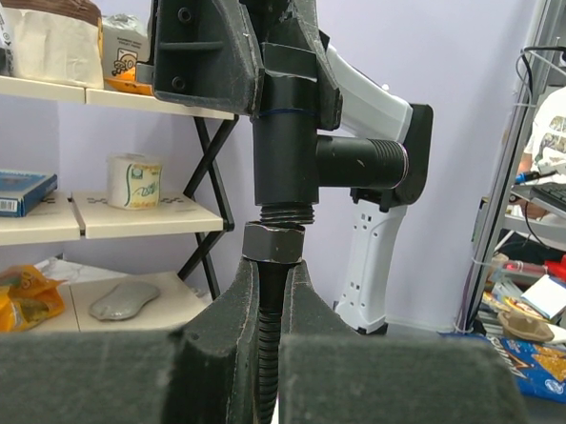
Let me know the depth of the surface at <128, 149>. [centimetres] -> 91.7 centimeters
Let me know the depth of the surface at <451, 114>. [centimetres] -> 77.6 centimeters
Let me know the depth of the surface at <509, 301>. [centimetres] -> 103.0 centimeters
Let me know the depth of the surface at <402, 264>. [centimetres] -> 85.9 centimeters
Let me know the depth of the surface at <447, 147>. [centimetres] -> 79.0 centimeters
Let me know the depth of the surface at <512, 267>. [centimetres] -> 125.6 centimeters
